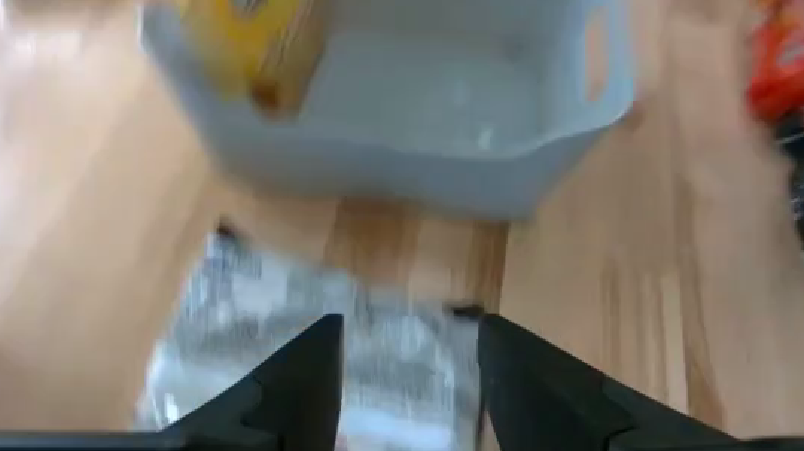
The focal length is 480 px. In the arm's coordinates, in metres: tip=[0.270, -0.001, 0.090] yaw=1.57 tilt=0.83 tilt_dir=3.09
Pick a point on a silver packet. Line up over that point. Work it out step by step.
Silver packet: at (393, 372)
Spot straight below the gripper: (390, 403)
Offset right in the picture ≈ 0.002 m
Offset up in the picture ≈ 0.012 m
Picture right, in the arm's axes = (cos(yaw), sin(yaw)) = (cos(1.57), sin(1.57)) = (0.001, 1.000)
Picture up, in the arm's axes = (-sin(yaw), cos(yaw)) = (-1.000, 0.001)
Move = offset right × picture right + offset up × picture up = 0.002 × (0.001, 1.000) + 0.012 × (-1.000, 0.001) = (-0.012, 0.002) m
Target = tip + move = (0.270, -0.001) + (-0.012, 0.002) = (0.258, 0.001) m
Length of the move = √((-0.012)² + 0.002²) = 0.012 m
Lined up to begin with (within 0.02 m)? 0.012 < 0.02, so yes
